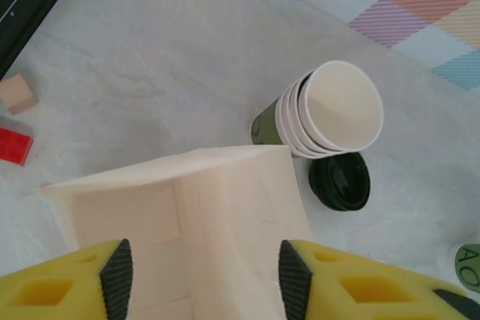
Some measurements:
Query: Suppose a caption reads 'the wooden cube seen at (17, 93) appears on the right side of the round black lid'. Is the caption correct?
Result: no
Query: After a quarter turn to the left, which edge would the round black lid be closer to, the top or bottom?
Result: top
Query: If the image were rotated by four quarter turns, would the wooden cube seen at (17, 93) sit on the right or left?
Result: left
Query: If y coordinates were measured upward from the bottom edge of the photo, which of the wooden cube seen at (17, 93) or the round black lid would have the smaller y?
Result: the round black lid
